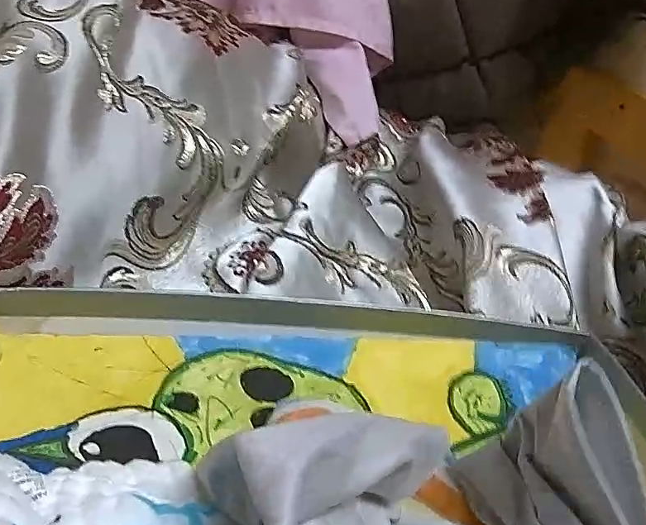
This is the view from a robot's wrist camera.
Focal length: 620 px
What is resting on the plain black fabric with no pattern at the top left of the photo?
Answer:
The fabric at the top left isn't plain black; it is shiny silvery white with gold scrolls and dark red flowers.
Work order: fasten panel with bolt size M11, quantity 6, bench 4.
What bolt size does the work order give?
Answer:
The work order gives bolt size M11.
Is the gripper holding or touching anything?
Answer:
No gripper can be clearly made out in the photo, so I can't tell whether it is holding or touching anything.
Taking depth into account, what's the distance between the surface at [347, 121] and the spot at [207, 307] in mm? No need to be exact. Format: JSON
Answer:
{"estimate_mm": 251}
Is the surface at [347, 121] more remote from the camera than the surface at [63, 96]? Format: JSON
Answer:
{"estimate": true}
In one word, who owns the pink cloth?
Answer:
Unknown
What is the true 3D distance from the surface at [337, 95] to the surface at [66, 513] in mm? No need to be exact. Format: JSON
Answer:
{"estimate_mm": 408}
